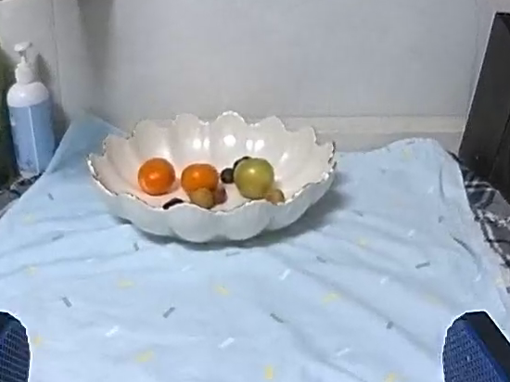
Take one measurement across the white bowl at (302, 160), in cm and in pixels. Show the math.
True span ≈ 27.2 cm
Edge pixels: (95, 182), (332, 172)
Apparent span = √((332 - 95)² + (182 - 172)²) = 237 px
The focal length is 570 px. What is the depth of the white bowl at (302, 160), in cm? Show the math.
Depth = focal length × true span / apparent span = 570 × 27.2 / 237 = 65.4 cm
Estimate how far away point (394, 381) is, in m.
0.396
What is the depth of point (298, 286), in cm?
51.9
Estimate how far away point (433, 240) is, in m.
0.586
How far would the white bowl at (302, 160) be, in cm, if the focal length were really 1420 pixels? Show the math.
Depth = focal length × true span / apparent span = 1420 × 27.2 / 237 = 163.0 cm
